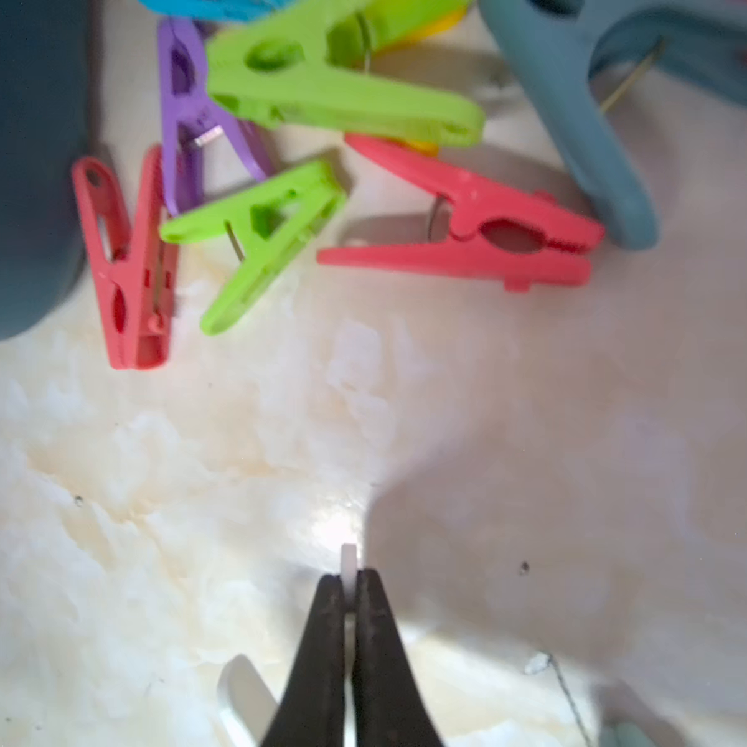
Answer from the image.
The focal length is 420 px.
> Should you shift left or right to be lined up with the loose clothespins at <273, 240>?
left
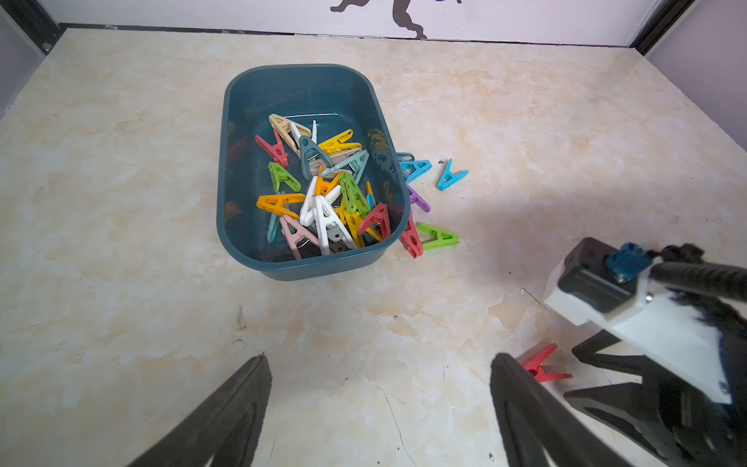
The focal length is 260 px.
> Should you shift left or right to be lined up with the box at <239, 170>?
left
